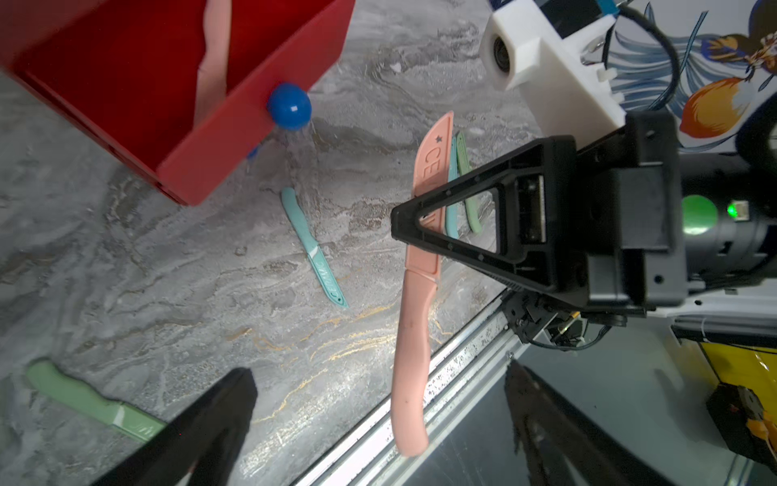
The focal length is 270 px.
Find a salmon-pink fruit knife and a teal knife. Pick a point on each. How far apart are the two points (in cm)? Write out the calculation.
Salmon-pink fruit knife: pixel (433, 159), depth ≈ 17.0 cm
Teal knife: pixel (292, 209), depth ≈ 36.1 cm
Gap across the image ≈ 15.2 cm
Depth gap = 36.1 − 17.0 = 19.1 cm
Total distance = √(gap across the image² + depth gap²) = √(15.2² + 19.1²) = 24.4 cm
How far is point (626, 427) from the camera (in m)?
0.471
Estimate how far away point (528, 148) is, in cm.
14.2
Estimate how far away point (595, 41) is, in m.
0.148
